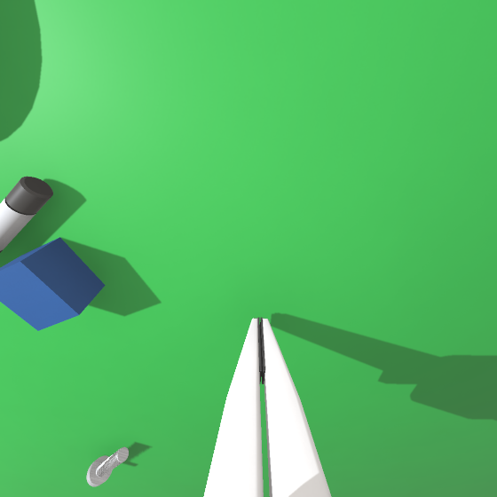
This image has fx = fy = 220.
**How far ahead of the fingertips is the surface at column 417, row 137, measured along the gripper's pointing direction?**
Roughly 0.5 inches ahead of the tips.

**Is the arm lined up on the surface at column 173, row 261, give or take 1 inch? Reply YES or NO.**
NO

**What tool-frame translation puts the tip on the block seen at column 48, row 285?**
Roughly 4.0 inches left, 1.8 inches up and 0.7 inches back.

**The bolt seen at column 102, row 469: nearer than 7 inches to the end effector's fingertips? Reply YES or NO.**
NO

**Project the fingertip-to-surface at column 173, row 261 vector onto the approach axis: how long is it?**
Roughly 0.3 inches ahead of the tips.

